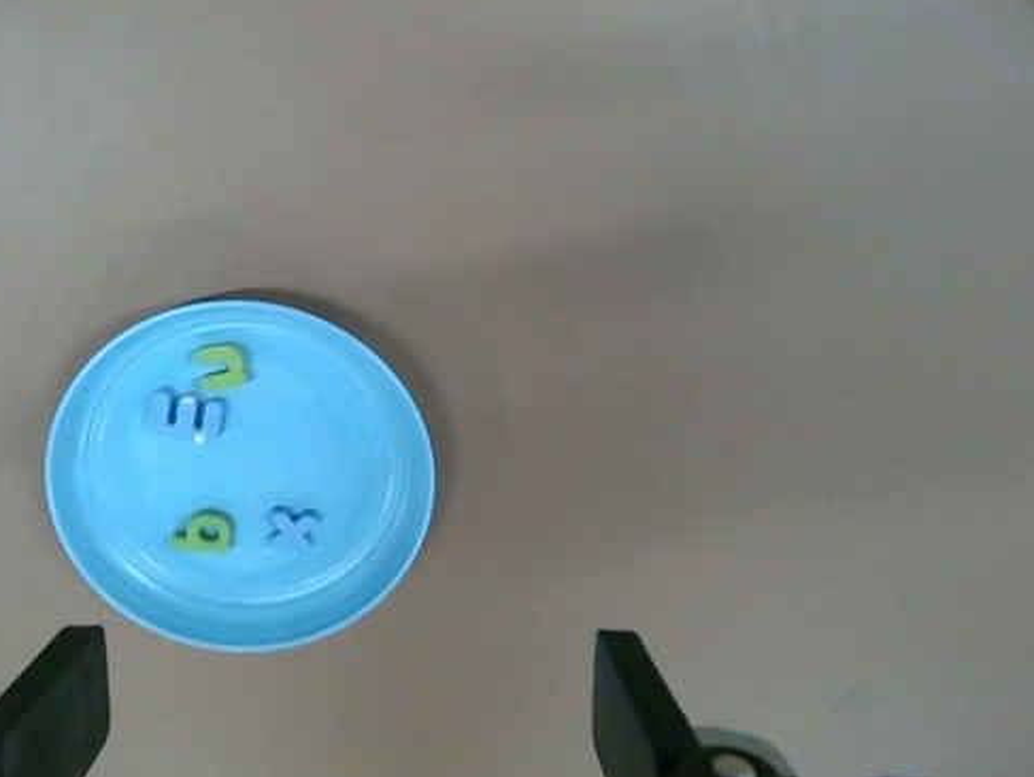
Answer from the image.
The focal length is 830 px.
For the blue plate, is its width over 40 cm? True or false?
False.

Can you tell how far the blue plate is from the camera? Reply in plain English.
I'd say 45.0 cm.

